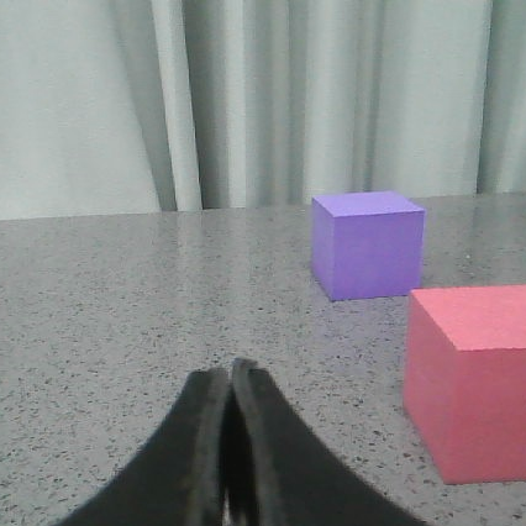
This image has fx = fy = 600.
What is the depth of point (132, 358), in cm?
34.5
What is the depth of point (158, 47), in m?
0.604
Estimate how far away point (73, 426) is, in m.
0.285
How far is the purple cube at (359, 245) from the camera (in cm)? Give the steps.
Real span ≈ 7.8 cm
Opposite edges: (311, 245), (421, 245)
Span in pixels = 421 - 311 = 110 px
Distance = focal length * real span / span in pixels = 600 * 7.8 / 110 = 42.5 cm
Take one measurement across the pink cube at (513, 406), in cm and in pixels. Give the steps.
Real span ≈ 8.1 cm
Opposite edges: (509, 285), (516, 479)
Span in pixels = sqrt((516 - 509)^2 + (479 - 285)^2) = 194 px
